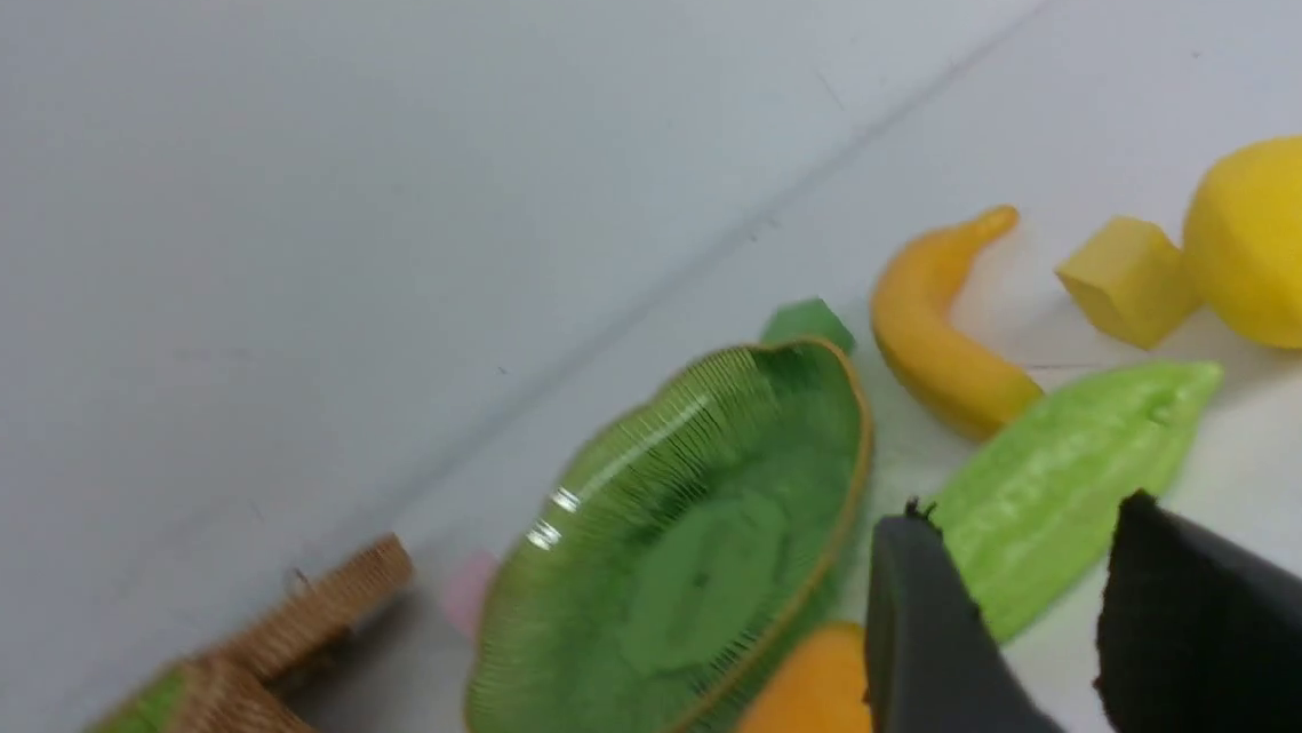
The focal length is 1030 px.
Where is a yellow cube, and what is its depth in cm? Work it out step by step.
Position in the image: (1125, 279)
Opposite edges: (1092, 237), (1172, 328)
Span in pixels = √((1172 − 1092)² + (328 − 237)²) = 121 px
Actual span ≈ 4.5 cm
Distance from the camera = focal length × actual span / span in pixels = 1030 × 4.5 / 121 = 38.3 cm
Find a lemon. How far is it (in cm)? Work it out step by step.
Position in the image: (1257, 210)
Opposite edges: (1253, 144), (1253, 340)
Span in pixels = 340 − 144 = 196 px
Actual span ≈ 6.4 cm
Distance from the camera = focal length × actual span / span in pixels = 1030 × 6.4 / 196 = 33.6 cm
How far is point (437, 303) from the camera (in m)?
0.805
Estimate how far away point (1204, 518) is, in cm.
33.0
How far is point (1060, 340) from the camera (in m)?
0.441
